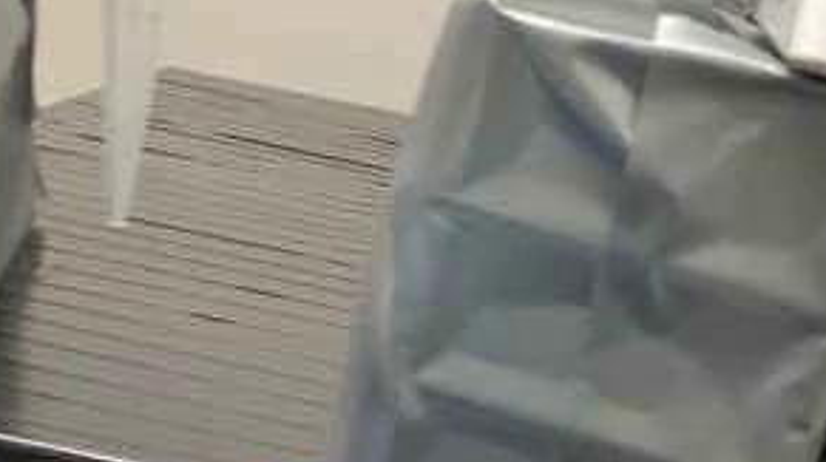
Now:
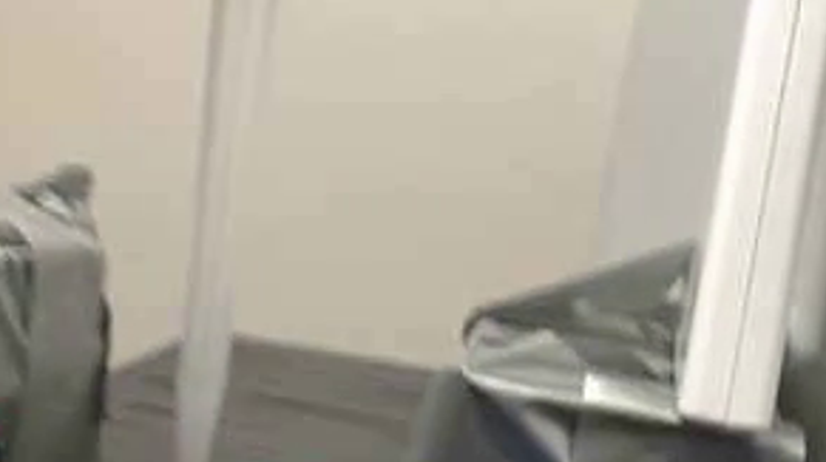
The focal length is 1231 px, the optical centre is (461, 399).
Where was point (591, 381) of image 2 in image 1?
[666, 22]
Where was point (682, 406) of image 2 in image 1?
[795, 52]
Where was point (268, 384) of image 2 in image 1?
[243, 127]
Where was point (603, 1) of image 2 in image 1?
out of view
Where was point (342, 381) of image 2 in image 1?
[327, 129]
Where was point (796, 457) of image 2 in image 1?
out of view
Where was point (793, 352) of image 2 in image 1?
out of view
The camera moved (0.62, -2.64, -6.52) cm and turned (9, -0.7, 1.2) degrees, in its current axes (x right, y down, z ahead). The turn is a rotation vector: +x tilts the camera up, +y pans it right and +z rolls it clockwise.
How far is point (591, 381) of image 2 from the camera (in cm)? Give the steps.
Same point in image 1: (666, 22)
Lens distortion: small
Corrected for the turn = (666, 22) rotated by (-9, 0.7, -1.2) degrees = (668, 221)
Shift in y = 221 - 381 = -160 px
Pixels from centre = 221 - 399 = -178 px
Depth = (focal length * move down - pixels from centre * move ahead) / shift = (1231 * (-2.64) - (-178) * (-6.52)) / (-160) = (-3249.84 - 1160.56) / (-160) = -4410.4 / (-160) = 27.6 cm
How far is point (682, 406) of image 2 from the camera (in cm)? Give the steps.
Same point in image 1: (795, 52)
Lens distortion: small
Corrected for the turn = (795, 52) rotated by (-9, 0.7, -1.2) degrees = (795, 246)
Shift in y = 246 - 406 = -160 px
Pixels from centre = 246 - 399 = -153 px
Depth = (focal length * move down - pixels from centre * move ahead) / shift = (1231 * (-2.64) - (-153) * (-6.52)) / (-160) = (-3249.84 - 997.56) / (-160) = -4247.4 / (-160) = 26.5 cm
